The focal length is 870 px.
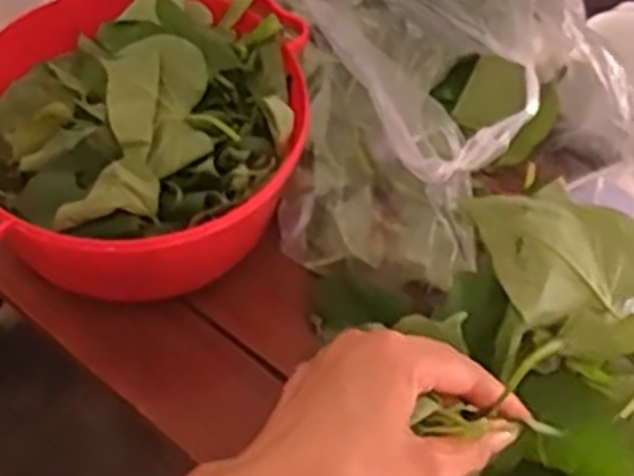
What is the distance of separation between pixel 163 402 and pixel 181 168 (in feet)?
0.476

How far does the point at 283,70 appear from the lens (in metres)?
0.527

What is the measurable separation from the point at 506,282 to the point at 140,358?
0.220m

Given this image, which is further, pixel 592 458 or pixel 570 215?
pixel 570 215

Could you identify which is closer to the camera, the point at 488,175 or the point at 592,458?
the point at 592,458

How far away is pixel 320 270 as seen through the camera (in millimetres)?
548

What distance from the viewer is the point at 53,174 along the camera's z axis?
49.4 centimetres

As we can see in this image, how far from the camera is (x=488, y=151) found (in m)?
0.464

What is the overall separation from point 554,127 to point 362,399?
30.4 cm

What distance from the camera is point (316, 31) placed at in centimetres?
56.7

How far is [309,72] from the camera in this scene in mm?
567

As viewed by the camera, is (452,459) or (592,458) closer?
(452,459)

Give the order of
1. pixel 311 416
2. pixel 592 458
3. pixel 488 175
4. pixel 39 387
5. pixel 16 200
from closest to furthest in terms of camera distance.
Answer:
pixel 311 416 → pixel 592 458 → pixel 16 200 → pixel 488 175 → pixel 39 387

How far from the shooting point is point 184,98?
0.498m

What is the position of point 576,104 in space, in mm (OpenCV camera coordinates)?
(171, -90, 604)

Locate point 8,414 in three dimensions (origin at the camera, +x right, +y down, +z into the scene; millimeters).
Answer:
(-436, 250, 1214)

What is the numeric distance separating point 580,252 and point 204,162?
0.219 m

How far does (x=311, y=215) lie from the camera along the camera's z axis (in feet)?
1.855

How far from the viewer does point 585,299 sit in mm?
520

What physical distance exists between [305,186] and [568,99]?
19.5 cm

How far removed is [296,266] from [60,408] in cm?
82.5

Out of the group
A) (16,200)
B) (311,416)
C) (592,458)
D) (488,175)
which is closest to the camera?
(311,416)

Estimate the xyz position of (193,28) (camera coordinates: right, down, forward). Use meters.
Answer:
(-0.072, -0.123, 0.499)
